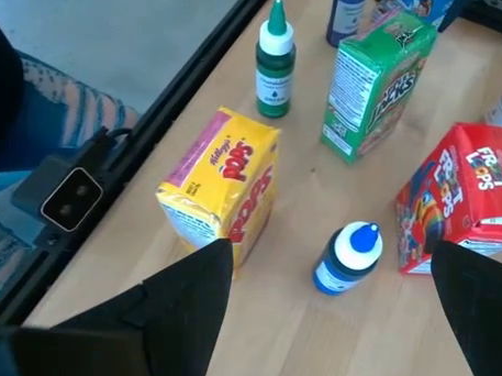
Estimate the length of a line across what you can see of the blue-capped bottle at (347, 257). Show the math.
Physical span ≈ 3.3 cm
Edge pixels: (326, 245), (371, 270)
Span in pixels = √((371 - 326)² + (270 - 245)²) = 51 px
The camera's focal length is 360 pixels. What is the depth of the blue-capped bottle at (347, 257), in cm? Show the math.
Distance from the camera = focal length × physical span / span in pixels = 360 × 3.3 / 51 = 23.3 cm
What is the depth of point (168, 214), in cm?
20.5
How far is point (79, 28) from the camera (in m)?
1.456
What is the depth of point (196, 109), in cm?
36.6
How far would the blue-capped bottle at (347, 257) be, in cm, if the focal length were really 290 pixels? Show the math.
Distance from the camera = focal length × physical span / span in pixels = 290 × 3.3 / 51 = 18.8 cm
